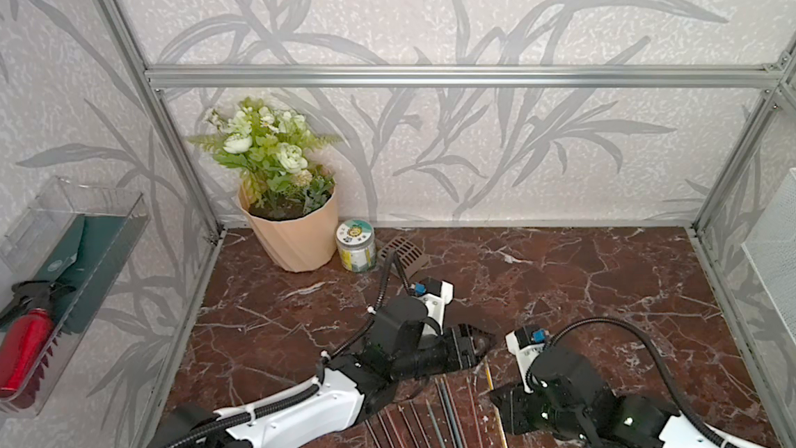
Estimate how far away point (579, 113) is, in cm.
105.1
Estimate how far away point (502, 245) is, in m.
1.196
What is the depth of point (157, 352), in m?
1.040
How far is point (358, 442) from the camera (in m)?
0.898
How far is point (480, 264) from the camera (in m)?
1.160
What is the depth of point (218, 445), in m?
0.477
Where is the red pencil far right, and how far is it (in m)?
(472, 396), 0.948 m
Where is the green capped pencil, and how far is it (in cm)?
(446, 389), 95.3 cm
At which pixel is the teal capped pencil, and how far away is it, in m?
(436, 426), 0.911 m
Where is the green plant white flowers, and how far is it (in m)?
(280, 177), 0.998 m
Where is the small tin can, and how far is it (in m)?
(357, 239), 1.098 m
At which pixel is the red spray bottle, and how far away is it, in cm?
(27, 323), 62.1 cm
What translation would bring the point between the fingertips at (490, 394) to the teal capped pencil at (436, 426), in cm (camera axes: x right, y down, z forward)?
-8.5, 8.2, 10.8
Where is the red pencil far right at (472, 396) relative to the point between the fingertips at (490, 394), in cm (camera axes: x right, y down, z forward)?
-1.8, 3.8, 14.5
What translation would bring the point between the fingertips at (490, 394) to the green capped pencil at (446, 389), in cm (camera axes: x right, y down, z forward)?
-6.7, 2.8, 15.0
